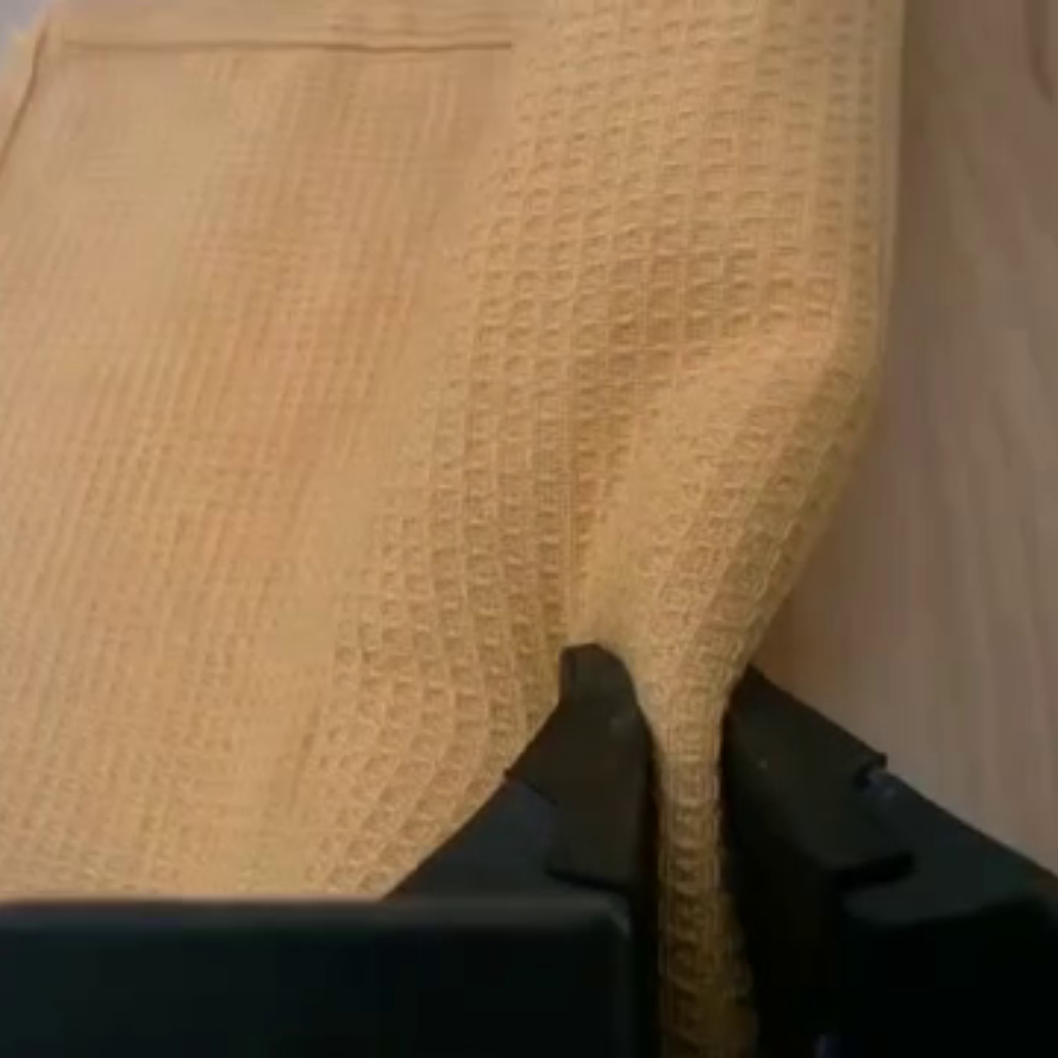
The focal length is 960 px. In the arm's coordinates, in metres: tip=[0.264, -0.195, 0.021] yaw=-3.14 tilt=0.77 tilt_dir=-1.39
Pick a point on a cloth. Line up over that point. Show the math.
Cloth: pixel (354, 407)
Where the gripper would land: (678, 766)
Error right in the image ~ -0.056 m
Error up in the image ~ 0.066 m
Image right, in the arm's axes = (cos(yaw), sin(yaw)) = (cos(-3.14), sin(-3.14)) = (-1.000, -0.002)
Image up, in the arm's axes = (-sin(yaw), cos(yaw)) = (0.002, -1.000)
Move = error right * image right + error up * image up = -0.056 * (-1.000, -0.002) + 0.066 * (0.002, -1.000) = (0.056, -0.066) m
Target = tip + move = (0.264, -0.195) + (0.056, -0.066) = (0.320, -0.261) m
Length of the move = sqrt(0.056**2 + (-0.066)**2) = 0.087 m
Lined up to begin with (within 0.02 m)? 0.087 >= 0.02, so no
